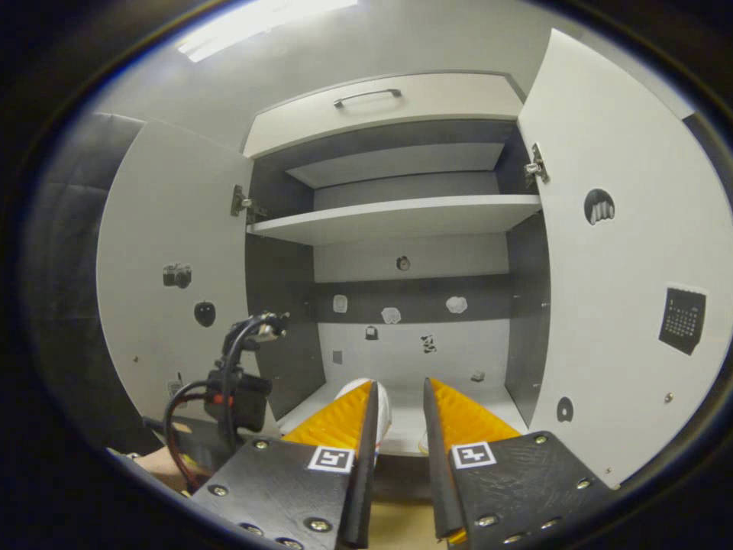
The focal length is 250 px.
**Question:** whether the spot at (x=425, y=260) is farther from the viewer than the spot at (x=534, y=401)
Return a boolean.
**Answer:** true

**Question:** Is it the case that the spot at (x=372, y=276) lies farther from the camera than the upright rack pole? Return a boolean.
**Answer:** can't see any upright rack pole

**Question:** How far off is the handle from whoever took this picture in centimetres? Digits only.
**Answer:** 33.9

